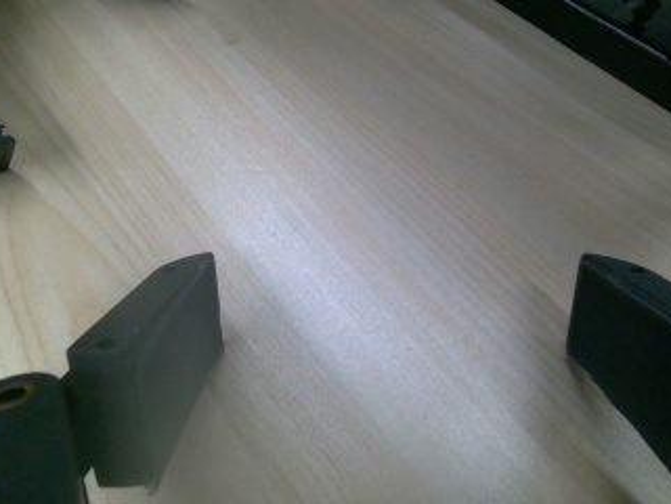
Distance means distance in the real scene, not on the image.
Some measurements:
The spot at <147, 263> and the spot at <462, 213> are 81 mm apart.
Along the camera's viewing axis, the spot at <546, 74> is 142 mm out.
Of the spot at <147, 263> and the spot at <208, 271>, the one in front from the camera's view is the spot at <208, 271>.
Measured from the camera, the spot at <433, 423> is 94 mm away.
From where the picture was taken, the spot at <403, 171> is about 126 mm away.
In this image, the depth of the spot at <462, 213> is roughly 118 mm.
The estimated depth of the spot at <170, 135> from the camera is 137 mm.
